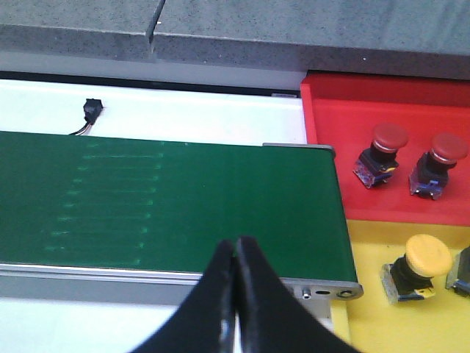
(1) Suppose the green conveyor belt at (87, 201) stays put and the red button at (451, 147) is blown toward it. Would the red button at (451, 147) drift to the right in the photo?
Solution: no
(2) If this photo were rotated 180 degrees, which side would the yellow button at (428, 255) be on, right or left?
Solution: left
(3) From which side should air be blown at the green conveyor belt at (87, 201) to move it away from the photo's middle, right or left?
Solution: right
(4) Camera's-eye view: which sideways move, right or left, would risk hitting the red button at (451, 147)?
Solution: right
